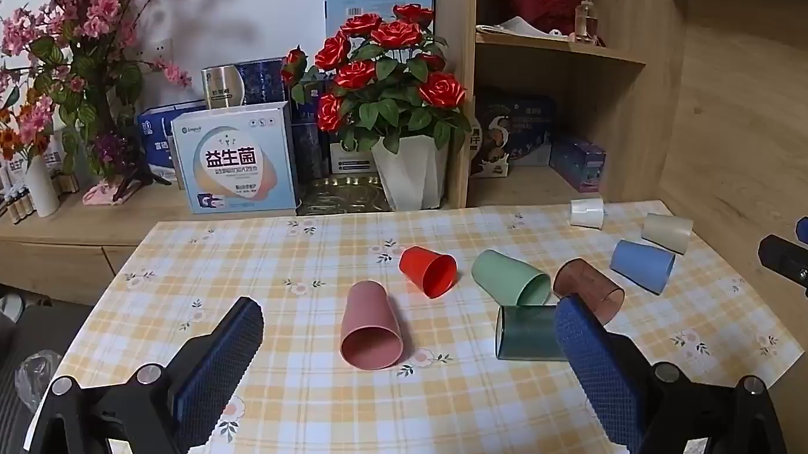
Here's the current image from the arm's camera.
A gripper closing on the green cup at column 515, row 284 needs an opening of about 6.6 cm.
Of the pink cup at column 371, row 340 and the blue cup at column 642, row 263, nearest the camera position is the pink cup.
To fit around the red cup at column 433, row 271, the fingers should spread 8.7 cm.
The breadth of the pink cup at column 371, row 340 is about 6.4 cm.
